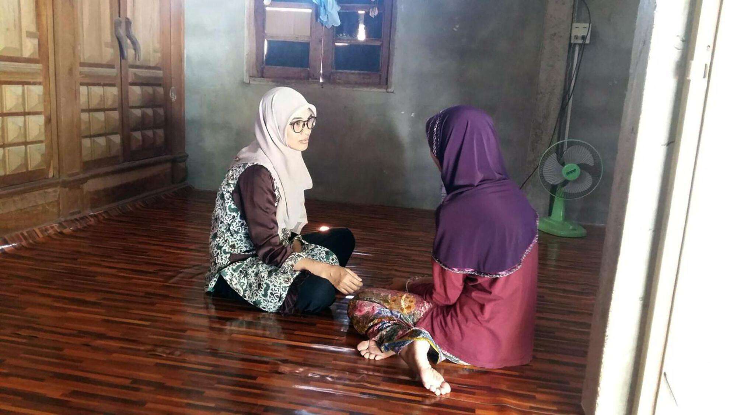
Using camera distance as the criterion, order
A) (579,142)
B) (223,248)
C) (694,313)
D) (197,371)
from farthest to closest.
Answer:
(579,142) → (223,248) → (197,371) → (694,313)

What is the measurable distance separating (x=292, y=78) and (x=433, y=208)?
1696 mm

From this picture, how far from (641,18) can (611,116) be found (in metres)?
3.47

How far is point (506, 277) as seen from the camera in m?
2.10

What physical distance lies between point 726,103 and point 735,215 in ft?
0.93

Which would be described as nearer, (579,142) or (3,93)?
(3,93)

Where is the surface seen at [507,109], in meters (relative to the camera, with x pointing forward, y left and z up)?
(5.13, -1.17, 0.82)

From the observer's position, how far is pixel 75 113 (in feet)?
13.5

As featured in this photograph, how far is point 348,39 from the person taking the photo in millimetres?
5277

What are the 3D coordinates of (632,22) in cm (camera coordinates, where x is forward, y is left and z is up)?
(484, -209, 147)

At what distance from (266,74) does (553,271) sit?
10.2 feet

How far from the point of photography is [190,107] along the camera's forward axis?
5621mm

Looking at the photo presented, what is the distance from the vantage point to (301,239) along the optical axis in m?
2.98

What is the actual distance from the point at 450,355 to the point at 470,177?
25.7 inches

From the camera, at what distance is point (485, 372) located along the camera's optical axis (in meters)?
2.24

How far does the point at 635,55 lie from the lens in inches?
69.6

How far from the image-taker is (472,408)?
1.98 m

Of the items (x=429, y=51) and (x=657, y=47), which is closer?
(x=657, y=47)

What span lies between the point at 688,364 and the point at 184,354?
5.48ft

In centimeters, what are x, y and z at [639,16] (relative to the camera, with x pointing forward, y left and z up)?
(179, -79, 56)

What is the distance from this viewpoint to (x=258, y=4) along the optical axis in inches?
210

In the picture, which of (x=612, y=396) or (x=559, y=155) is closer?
(x=612, y=396)

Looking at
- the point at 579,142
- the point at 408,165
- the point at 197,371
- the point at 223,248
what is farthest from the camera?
the point at 408,165
